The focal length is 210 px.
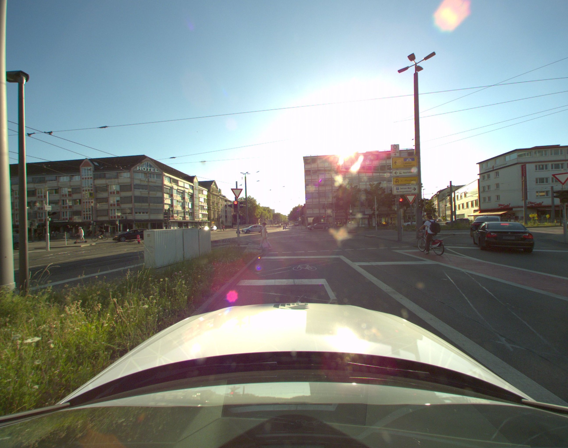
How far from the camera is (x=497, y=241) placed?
9.64m

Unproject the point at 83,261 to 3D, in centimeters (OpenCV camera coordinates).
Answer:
(-981, 182, 1019)

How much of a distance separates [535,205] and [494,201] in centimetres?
825

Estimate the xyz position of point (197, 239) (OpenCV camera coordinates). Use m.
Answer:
(-3.35, 0.60, 7.84)

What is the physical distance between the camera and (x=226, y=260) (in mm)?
7592

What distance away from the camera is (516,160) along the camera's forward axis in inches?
1827

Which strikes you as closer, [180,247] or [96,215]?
[180,247]

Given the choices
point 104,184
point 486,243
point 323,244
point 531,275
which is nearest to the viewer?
point 531,275

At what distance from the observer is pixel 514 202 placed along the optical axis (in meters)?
47.2

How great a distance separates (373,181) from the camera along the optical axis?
56354mm

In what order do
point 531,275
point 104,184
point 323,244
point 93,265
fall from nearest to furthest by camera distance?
point 531,275 < point 93,265 < point 323,244 < point 104,184

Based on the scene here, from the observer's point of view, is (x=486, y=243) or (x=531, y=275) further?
(x=486, y=243)

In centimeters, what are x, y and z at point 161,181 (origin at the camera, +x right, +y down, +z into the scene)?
(-3348, -1093, 5632)

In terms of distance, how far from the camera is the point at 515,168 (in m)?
46.5

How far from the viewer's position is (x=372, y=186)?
52107 millimetres

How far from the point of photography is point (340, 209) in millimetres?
53511

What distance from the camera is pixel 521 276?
5.57m

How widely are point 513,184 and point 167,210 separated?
281 feet

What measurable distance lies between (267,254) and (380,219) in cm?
5370

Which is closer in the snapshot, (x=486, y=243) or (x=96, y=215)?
(x=486, y=243)

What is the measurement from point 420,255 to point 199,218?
77892mm

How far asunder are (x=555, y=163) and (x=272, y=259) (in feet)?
229

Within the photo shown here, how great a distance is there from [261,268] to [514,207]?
2483 inches
